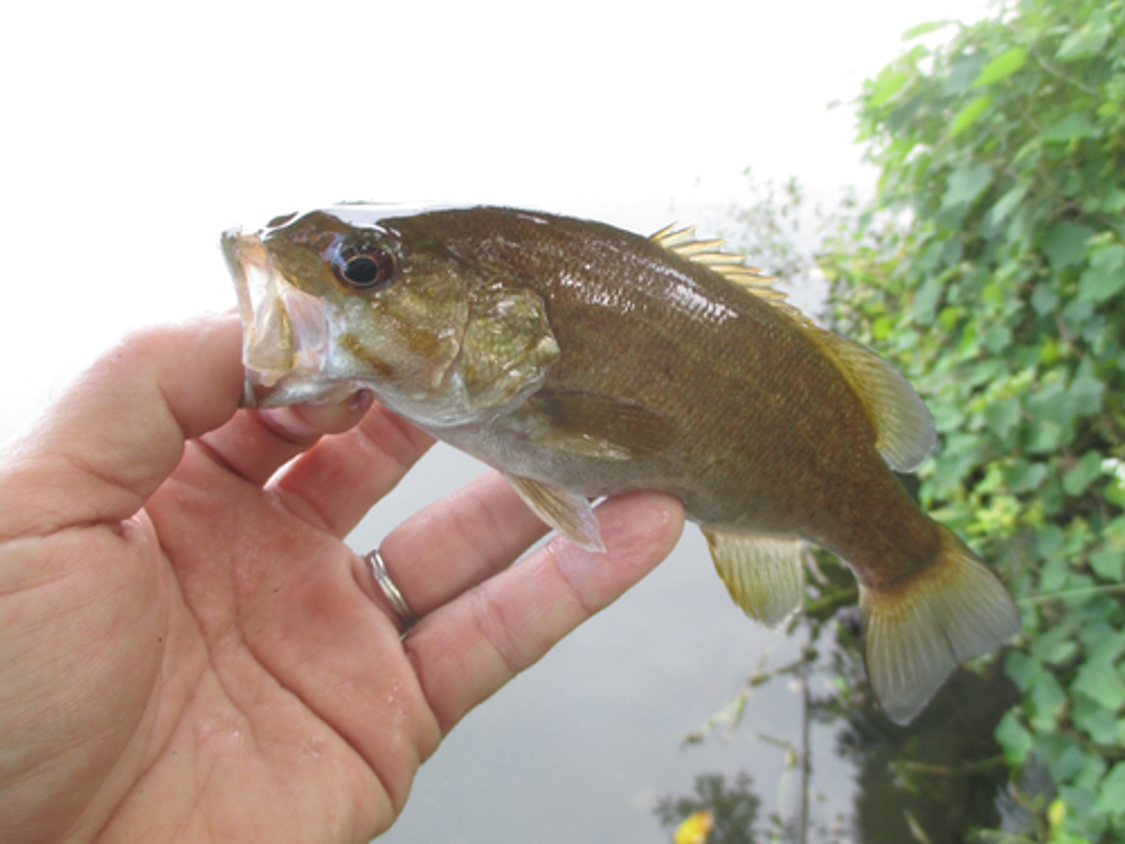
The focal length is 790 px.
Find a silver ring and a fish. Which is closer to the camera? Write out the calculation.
Silver ring: at (390, 590), depth ≈ 17.7 cm
Fish: at (633, 399), depth ≈ 15.5 cm
Compare the depths: 15.5 < 17.7
Answer: fish
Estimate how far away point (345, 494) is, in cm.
18.0
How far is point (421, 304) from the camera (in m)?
0.15
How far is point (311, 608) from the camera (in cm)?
16.2
